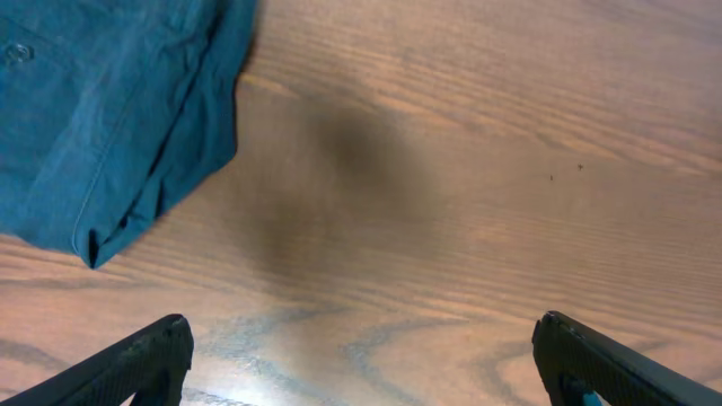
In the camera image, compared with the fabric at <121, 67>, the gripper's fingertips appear lower.
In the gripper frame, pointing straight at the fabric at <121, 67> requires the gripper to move up.
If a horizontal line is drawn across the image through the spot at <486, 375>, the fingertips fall above it.
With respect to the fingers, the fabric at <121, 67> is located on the left.
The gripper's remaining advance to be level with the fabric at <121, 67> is 20.1cm.
